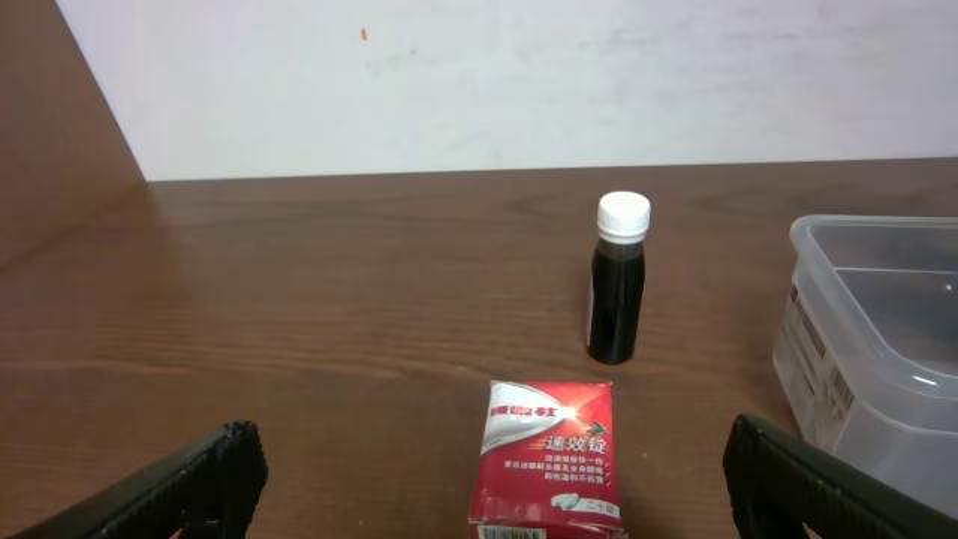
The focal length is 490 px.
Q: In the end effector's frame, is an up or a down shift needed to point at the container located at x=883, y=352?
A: down
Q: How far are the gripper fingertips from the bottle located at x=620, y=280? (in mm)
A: 219 millimetres
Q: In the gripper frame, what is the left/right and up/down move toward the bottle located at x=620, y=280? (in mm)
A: 84 millimetres right, 63 millimetres down
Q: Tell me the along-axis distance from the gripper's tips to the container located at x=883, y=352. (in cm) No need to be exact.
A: 10 centimetres
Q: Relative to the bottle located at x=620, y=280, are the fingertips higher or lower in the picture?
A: lower
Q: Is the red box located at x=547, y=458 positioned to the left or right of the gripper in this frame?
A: right
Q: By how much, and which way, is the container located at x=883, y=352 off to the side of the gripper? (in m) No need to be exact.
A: 0.17 metres right
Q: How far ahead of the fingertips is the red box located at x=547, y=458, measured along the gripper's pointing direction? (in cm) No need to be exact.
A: 8 centimetres
